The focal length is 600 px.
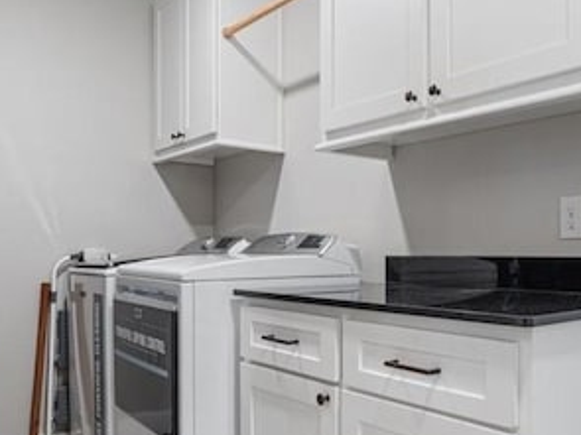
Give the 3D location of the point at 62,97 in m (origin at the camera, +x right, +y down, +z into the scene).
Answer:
(-1.07, -0.57, 3.27)

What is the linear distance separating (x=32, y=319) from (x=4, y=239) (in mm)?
400

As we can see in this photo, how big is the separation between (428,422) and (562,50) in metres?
0.86

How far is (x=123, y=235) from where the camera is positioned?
3382mm

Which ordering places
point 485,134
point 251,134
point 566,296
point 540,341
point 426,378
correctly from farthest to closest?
point 251,134 > point 485,134 > point 566,296 > point 426,378 > point 540,341

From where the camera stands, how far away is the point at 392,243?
2.30 meters

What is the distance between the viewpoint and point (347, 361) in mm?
1453

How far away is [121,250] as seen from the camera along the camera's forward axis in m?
3.36

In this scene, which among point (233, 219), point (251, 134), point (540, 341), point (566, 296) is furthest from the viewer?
point (233, 219)

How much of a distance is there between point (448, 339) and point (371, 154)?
3.87 ft

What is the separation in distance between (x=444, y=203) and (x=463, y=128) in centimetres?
33

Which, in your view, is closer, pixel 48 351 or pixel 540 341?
pixel 540 341

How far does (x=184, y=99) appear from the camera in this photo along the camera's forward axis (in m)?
3.13

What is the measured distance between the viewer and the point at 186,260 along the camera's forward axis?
7.52 ft

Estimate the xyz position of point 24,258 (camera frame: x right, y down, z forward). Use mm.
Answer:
(-1216, 208, 3153)

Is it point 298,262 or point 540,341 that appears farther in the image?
point 298,262

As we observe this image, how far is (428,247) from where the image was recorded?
6.97 ft

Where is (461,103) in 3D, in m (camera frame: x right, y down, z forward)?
(0.45, -0.30, 1.53)

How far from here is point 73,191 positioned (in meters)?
3.27

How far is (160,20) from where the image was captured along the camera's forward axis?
11.1ft

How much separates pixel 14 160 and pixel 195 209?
2.94 ft

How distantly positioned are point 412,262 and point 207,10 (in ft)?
5.18

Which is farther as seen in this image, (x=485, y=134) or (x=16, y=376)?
(x=16, y=376)
